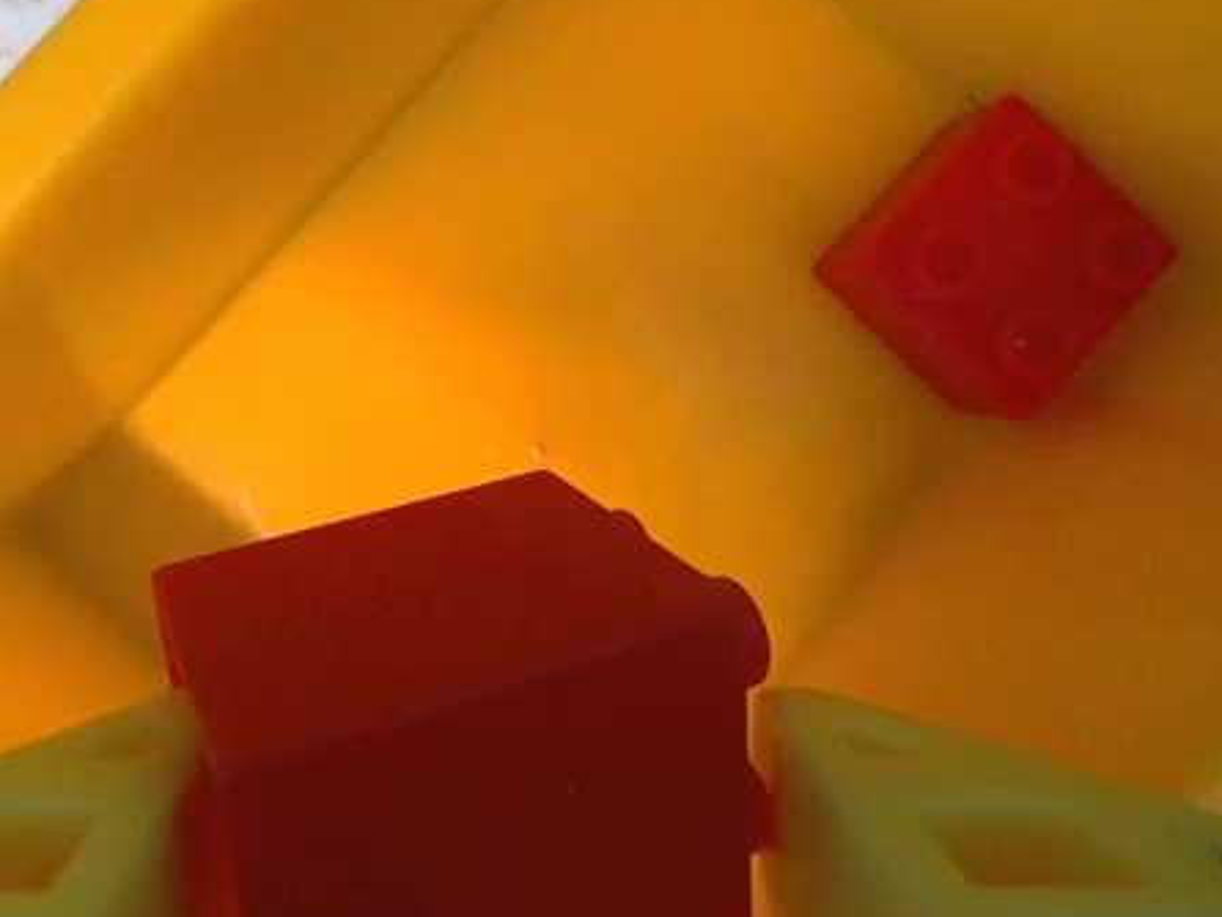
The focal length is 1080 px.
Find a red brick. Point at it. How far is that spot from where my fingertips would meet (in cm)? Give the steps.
Where the fingertips would meet: at (500, 742), depth ≈ 9.3 cm
Red brick: at (457, 748), depth ≈ 7.6 cm
Ahead = object depth - fingertip depth = 7.6 - 9.3 = -1.7 cm
Right of the fingertips ≈ -0.3 cm
Down from the fingertips ≈ -0.6 cm
Straight-line distance = sqrt(ahead^2 + right^2 + down^2) = sqrt((-1.7)^2 + (-0.3)^2 + (-0.6)^2) = 1.8 cm
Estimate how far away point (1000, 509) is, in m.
0.15
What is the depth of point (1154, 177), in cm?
13.9
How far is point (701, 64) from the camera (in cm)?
16.1
